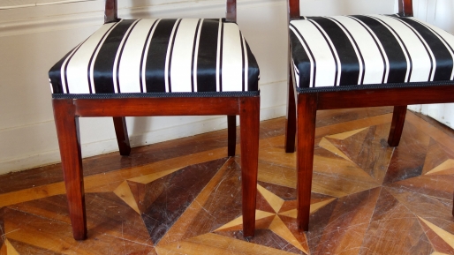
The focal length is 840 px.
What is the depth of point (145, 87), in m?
1.822
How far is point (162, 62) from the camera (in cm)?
182.5
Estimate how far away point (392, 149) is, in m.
2.394
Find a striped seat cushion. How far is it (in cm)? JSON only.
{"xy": [157, 59], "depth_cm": 183.1}
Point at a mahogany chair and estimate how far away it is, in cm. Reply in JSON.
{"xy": [161, 44], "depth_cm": 188.5}
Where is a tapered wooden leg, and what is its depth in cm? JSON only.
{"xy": [71, 162], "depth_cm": 189.6}
